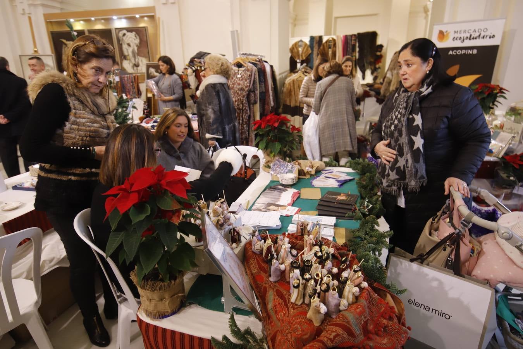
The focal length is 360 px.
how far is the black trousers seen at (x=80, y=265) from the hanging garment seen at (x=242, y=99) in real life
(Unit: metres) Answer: From the hanging garment seen at (x=242, y=99) to the black trousers seen at (x=80, y=265) it is 3.24 m.
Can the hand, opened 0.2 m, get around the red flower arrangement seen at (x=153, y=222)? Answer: no
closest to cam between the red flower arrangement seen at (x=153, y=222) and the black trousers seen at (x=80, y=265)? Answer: Comparing the red flower arrangement seen at (x=153, y=222) with the black trousers seen at (x=80, y=265), the nearer to the camera is the red flower arrangement.
